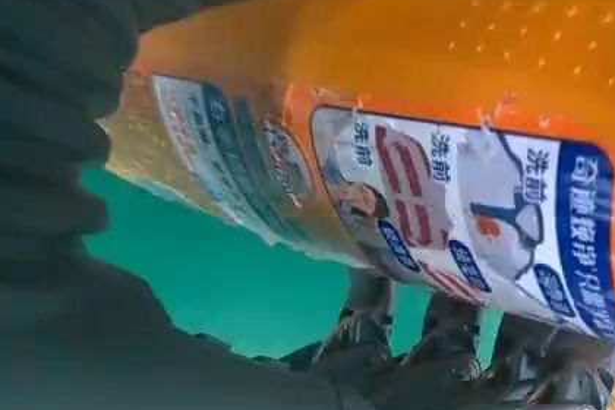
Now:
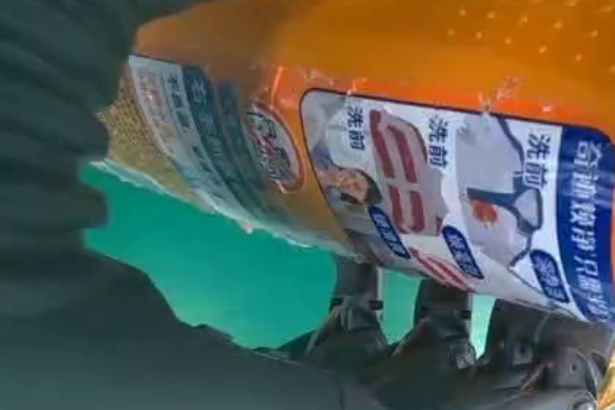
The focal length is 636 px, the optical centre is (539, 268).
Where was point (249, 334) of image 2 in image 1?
hidden
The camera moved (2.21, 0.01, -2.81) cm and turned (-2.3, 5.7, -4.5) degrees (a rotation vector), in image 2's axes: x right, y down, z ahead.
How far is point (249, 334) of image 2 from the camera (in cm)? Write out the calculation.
Same point in image 1: hidden, so can't triangulate
Depth ≈ 38.2 cm
